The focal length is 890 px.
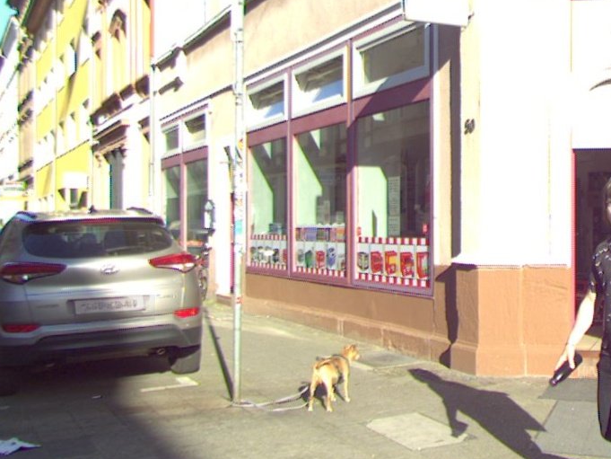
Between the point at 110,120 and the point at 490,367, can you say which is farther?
the point at 110,120

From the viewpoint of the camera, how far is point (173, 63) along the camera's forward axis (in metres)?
20.4

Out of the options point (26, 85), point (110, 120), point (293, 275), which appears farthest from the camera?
point (26, 85)

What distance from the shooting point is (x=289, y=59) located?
13.5 m

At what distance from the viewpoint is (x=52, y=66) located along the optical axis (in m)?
41.6

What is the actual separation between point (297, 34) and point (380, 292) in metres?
4.42

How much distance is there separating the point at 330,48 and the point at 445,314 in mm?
4396

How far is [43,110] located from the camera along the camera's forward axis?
46315 millimetres

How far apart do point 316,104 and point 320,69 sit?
0.79 meters

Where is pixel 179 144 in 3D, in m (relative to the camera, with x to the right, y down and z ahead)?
(-2.54, -1.74, 19.80)

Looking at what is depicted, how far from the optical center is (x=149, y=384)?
8891 millimetres

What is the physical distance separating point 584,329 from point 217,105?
1313 centimetres

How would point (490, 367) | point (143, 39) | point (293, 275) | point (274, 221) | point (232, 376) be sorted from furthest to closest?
point (143, 39), point (274, 221), point (293, 275), point (232, 376), point (490, 367)

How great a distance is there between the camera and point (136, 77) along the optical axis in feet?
76.5

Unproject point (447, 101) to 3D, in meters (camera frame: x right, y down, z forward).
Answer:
(1.45, -1.27, 9.00)

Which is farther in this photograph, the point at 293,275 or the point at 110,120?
the point at 110,120

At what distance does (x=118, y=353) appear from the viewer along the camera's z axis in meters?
8.70

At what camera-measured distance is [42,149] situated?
156 ft

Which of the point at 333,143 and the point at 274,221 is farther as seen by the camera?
the point at 274,221

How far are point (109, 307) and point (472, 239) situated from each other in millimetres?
3320

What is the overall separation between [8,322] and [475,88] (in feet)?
14.9

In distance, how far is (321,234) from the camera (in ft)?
40.5

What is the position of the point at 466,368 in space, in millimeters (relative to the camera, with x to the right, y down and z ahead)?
(1538, 1284, 8404)
